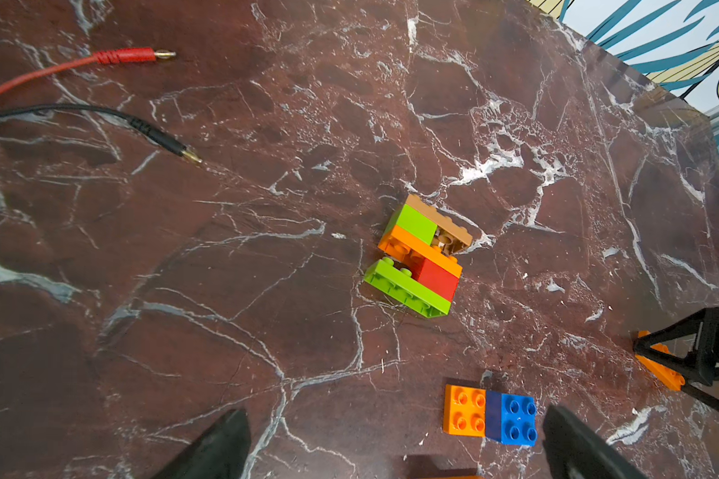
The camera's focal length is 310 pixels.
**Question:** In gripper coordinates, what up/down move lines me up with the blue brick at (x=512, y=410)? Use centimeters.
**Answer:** down by 11.7 cm

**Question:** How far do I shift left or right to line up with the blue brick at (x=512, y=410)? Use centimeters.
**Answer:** right by 8.9 cm

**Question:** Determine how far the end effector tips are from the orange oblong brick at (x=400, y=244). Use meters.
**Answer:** 0.153 m

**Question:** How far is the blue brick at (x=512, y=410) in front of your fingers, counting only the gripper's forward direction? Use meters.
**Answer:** 0.091 m

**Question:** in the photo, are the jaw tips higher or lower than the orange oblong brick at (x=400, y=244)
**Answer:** lower

